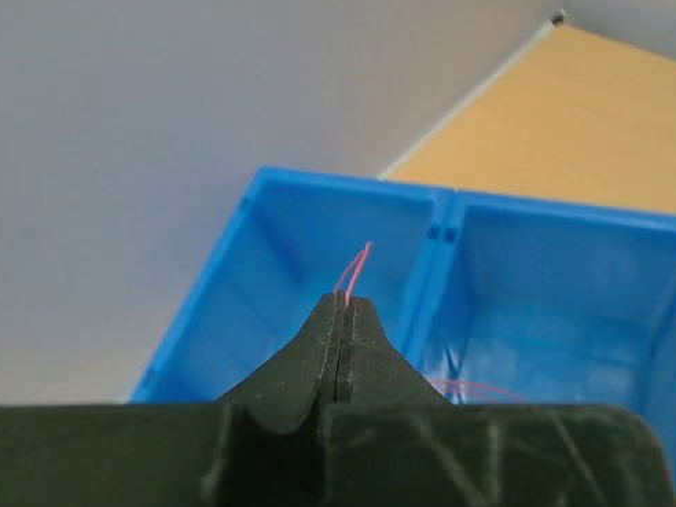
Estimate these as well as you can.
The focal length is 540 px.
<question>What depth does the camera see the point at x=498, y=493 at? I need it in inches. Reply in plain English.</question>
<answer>The point at x=498, y=493 sits 1.2 in from the camera.</answer>
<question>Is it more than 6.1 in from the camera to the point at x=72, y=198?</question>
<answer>Yes.</answer>
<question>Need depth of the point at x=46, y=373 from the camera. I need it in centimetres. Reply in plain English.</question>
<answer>Seen from the camera, the point at x=46, y=373 lies at a depth of 38.6 cm.</answer>
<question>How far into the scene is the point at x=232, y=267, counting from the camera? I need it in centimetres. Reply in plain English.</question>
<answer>The range from the camera to the point at x=232, y=267 is 37.9 cm.</answer>
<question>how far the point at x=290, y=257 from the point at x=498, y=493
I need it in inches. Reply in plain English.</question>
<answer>A straight line from the point at x=290, y=257 to the point at x=498, y=493 would be 16.4 in long.</answer>
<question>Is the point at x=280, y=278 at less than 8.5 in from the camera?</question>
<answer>No.</answer>
